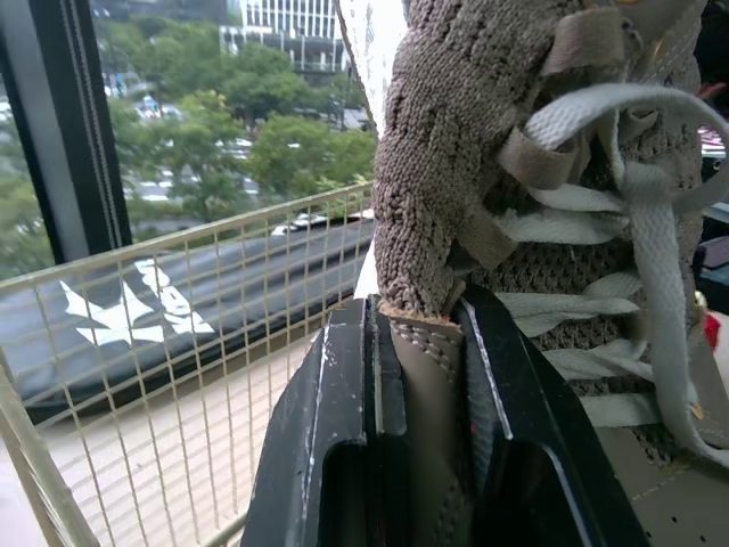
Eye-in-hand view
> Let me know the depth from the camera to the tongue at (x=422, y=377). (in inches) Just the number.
2.7
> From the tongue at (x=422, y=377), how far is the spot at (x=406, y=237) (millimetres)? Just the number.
23
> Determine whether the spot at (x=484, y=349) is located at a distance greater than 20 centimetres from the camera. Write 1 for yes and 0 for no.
0
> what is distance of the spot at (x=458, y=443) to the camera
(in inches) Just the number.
2.7
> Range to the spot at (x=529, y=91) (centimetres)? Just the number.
7.9
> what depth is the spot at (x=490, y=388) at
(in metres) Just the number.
0.063
